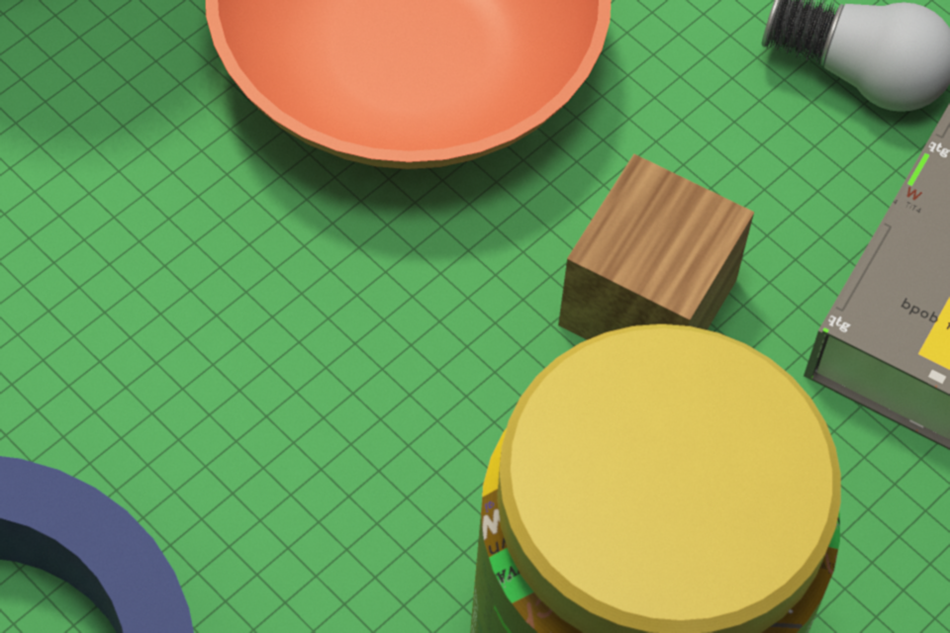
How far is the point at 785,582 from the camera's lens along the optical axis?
0.449 m

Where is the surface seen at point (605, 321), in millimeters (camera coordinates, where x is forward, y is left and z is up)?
(573, -31, -1)

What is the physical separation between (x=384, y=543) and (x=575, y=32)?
14.1 cm

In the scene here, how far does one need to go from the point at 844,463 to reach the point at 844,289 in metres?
0.041

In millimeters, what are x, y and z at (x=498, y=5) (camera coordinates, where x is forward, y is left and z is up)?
(627, -6, 81)

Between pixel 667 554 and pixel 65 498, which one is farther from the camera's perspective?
pixel 65 498

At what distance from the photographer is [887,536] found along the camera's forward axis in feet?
1.845

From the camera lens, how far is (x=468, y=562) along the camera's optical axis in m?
0.555

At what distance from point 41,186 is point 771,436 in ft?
0.725

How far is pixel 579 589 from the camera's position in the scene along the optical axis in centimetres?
44.7

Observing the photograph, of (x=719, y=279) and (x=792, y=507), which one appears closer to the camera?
(x=792, y=507)

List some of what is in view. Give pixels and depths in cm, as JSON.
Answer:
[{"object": "jar", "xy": [658, 494], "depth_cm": 45.7}]

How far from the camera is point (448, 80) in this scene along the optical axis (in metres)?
0.616

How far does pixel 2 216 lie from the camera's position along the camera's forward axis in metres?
0.596

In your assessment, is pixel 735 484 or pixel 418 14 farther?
pixel 418 14

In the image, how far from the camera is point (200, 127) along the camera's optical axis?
61.1 centimetres

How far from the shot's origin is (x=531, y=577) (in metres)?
0.457

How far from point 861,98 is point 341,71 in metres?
0.134
